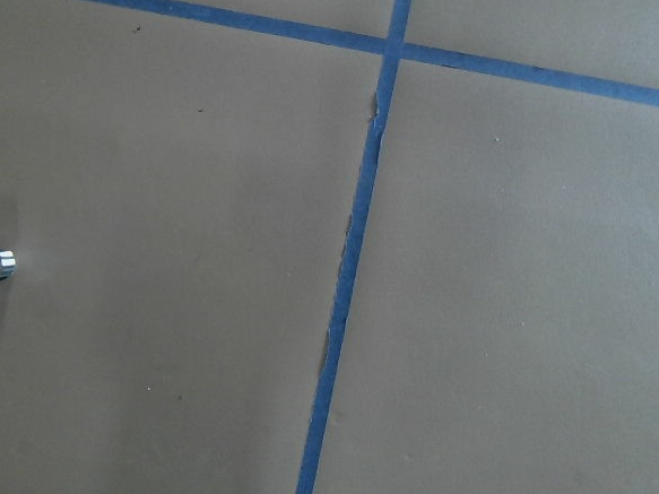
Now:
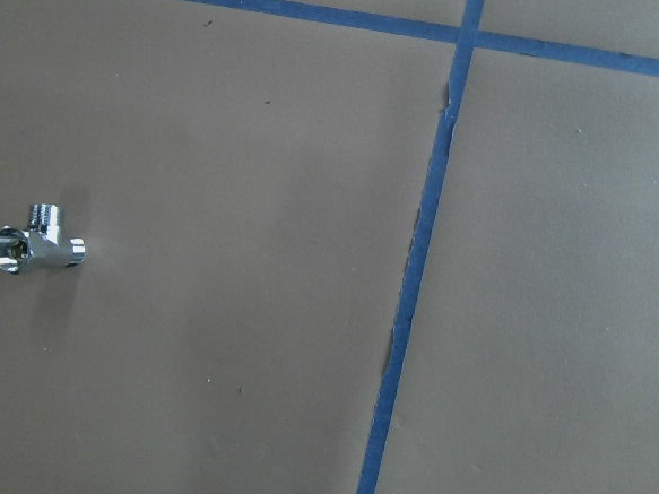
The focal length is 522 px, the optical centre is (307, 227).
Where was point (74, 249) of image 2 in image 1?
[2, 262]
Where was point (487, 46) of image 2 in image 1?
[412, 58]
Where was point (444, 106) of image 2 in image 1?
[373, 116]
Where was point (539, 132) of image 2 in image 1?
[461, 141]
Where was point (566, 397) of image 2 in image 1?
[487, 387]
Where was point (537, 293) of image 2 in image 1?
[460, 292]
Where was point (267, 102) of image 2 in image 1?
[199, 110]
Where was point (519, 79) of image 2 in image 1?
[442, 90]
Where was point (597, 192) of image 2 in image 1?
[513, 197]
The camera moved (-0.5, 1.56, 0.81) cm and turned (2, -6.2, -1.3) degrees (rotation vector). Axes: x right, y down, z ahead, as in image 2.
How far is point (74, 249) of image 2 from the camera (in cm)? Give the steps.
Match in image 1: (2, 262)
Lens distortion: small
Without the rotation = (2, 262) rotated by (-2, 6.2, 1.3) degrees = (72, 272)
Parallax in y = 272 - 249 = 23 px
Pixels from centre = 272 - 227 = 45 px
Depth = (focal length * move down - pixels from centre * move ahead) / parallax = (522 * 1.56 - 45 * 0.81) / 23 = (814.32 - 36.45) / 23 = 777.87 / 23 = 33.8 cm
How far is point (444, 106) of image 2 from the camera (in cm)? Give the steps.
Match in image 1: (373, 116)
Lens distortion: small
Without the rotation = (373, 116) rotated by (-2, 6.2, 1.3) degrees = (433, 135)
Parallax in y = 135 - 106 = 29 px
Pixels from centre = 135 - 227 = -92 px
Depth = (focal length * move down - pixels from centre * move ahead) / parallax = (522 * 1.56 - (-92) * 0.81) / 29 = (814.32 - (-74.52)) / 29 = 888.84 / 29 = 30.6 cm
